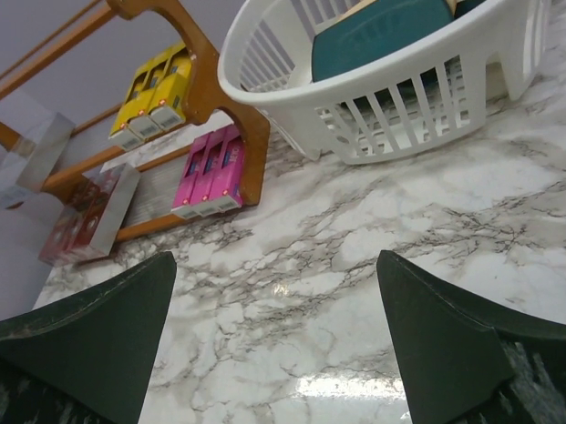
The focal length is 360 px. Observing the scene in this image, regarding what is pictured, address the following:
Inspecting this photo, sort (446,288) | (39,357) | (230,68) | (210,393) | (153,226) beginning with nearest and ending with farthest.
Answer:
(39,357), (446,288), (210,393), (230,68), (153,226)

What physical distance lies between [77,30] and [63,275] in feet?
1.72

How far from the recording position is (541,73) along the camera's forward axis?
0.41 m

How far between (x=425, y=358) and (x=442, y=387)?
0.44 inches

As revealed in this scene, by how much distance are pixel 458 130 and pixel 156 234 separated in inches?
20.01

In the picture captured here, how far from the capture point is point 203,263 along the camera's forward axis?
1.765ft

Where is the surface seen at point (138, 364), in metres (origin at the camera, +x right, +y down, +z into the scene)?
(-0.046, 0.049, 0.114)

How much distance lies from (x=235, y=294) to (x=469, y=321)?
420 mm

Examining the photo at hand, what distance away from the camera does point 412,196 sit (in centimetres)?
41.1

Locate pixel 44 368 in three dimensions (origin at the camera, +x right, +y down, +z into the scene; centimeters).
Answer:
(-4.8, 3.1, 7.1)

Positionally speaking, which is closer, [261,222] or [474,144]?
[474,144]

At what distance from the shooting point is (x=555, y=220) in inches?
12.57

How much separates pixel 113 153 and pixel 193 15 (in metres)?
0.29

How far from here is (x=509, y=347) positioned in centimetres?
6.0

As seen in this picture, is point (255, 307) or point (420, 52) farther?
point (255, 307)

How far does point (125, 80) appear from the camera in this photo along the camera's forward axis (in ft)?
2.53

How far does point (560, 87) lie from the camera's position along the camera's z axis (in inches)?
15.16

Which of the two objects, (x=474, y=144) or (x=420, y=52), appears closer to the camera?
(x=420, y=52)

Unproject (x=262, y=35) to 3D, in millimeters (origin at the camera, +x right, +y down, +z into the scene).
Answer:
(-34, -285, 577)

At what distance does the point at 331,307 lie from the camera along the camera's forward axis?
0.39 m

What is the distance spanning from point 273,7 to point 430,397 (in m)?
0.61

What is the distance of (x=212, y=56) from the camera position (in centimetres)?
51.6

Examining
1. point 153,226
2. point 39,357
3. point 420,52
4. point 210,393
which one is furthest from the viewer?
point 153,226
